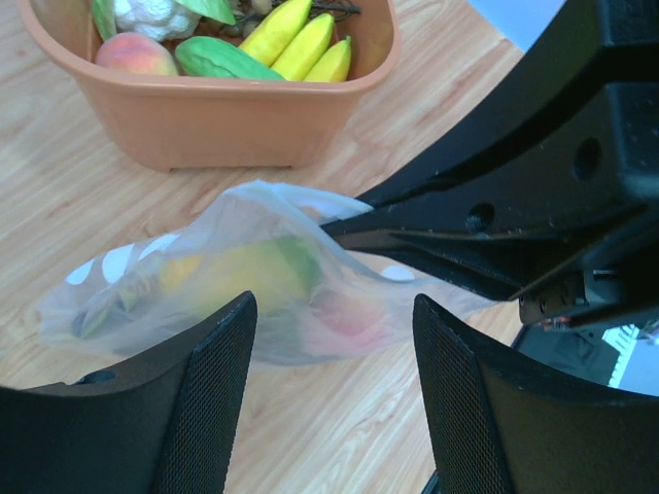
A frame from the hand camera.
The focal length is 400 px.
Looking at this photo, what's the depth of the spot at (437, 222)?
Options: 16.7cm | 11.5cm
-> 11.5cm
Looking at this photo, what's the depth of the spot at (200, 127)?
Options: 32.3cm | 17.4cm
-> 32.3cm
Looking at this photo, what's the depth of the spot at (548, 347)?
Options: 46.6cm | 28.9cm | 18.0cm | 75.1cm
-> 46.6cm
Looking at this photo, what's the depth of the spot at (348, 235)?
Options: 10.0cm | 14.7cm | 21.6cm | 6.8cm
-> 14.7cm
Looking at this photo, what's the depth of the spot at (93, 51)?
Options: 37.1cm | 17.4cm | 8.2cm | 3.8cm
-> 37.1cm
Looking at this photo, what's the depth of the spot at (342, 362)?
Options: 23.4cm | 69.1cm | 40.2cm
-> 40.2cm
